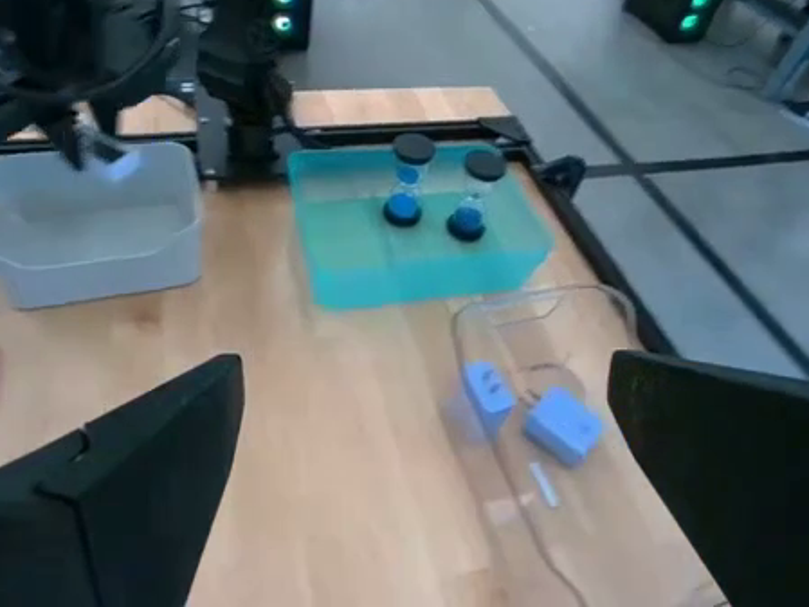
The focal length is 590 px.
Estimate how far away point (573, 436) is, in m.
0.50
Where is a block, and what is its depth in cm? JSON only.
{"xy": [559, 427], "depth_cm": 50.2}
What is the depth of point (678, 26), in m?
3.18
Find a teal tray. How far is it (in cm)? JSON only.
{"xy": [447, 272], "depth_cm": 59.5}
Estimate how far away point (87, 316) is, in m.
0.55
